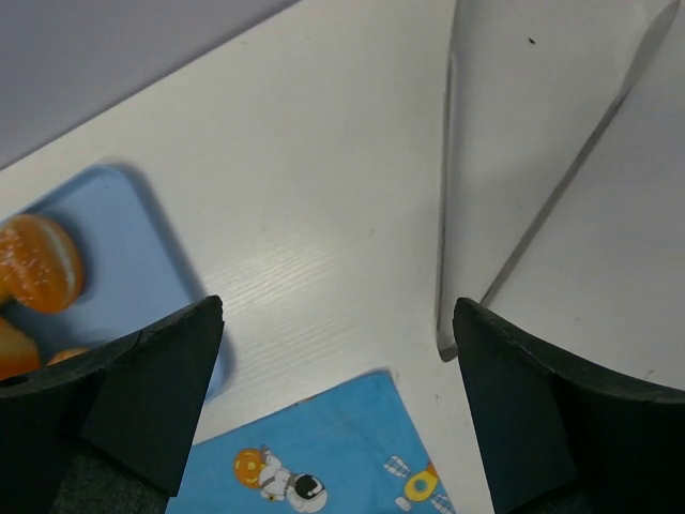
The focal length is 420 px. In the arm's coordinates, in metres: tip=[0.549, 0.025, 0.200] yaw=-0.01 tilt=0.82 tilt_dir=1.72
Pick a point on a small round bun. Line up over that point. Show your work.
Small round bun: pixel (41, 270)
Going straight down, the gripper lands at: (387, 263)
Offset right in the image ≈ -0.269 m
Offset up in the image ≈ -0.005 m
Image right, in the arm's axes = (cos(yaw), sin(yaw)) = (cos(-0.01), sin(-0.01)) = (1.000, -0.010)
Image up, in the arm's axes = (-sin(yaw), cos(yaw)) = (0.010, 1.000)
Move = offset right × image right + offset up × image up = -0.269 × (1.000, -0.010) + (-0.005) × (0.010, 1.000) = (-0.269, -0.002) m
Goal = tip + move = (0.549, 0.025) + (-0.269, -0.002) = (0.280, 0.023) m
Distance to move = √((-0.269)² + (-0.002)²) = 0.269 m
Lined up before the move (within 0.02 m)? 0.269 ≥ 0.02, so no
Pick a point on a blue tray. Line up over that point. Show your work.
Blue tray: pixel (139, 275)
Going straight down, the gripper lands at: (387, 263)
Offset right in the image ≈ -0.211 m
Offset up in the image ≈ -0.012 m
Image right, in the arm's axes = (cos(yaw), sin(yaw)) = (cos(-0.01), sin(-0.01)) = (1.000, -0.010)
Image up, in the arm's axes = (-sin(yaw), cos(yaw)) = (0.010, 1.000)
Move = offset right × image right + offset up × image up = -0.211 × (1.000, -0.010) + (-0.012) × (0.010, 1.000) = (-0.211, -0.010) m
Goal = tip + move = (0.549, 0.025) + (-0.211, -0.010) = (0.338, 0.015) m
Distance to move = √((-0.211)² + (-0.010)²) = 0.211 m
Lined up before the move (within 0.02 m)? 0.211 ≥ 0.02, so no
